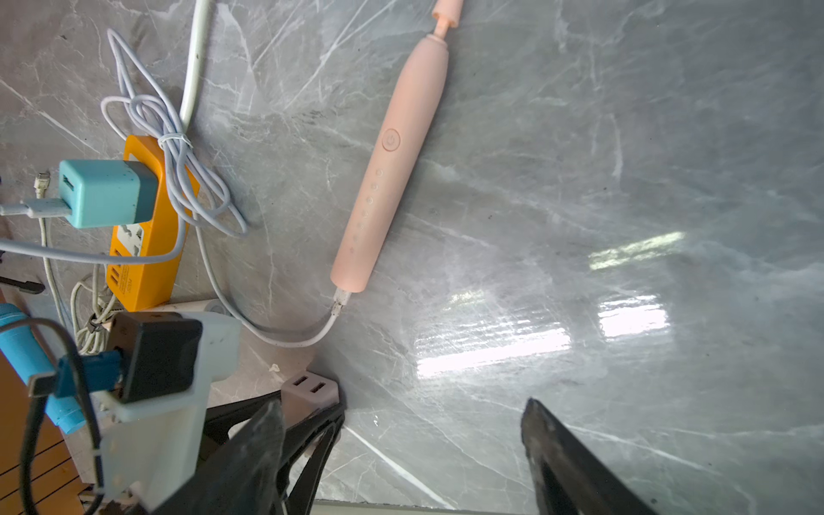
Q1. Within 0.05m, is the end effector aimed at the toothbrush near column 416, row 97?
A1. Nope

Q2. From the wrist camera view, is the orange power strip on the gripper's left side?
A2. Yep

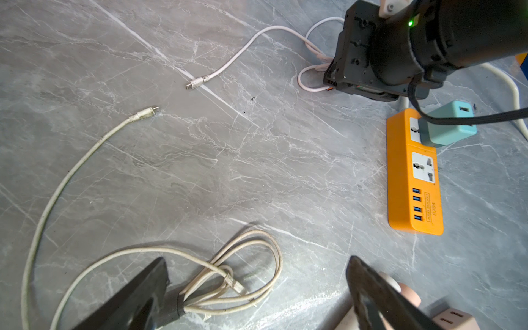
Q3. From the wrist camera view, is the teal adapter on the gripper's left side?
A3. Nope

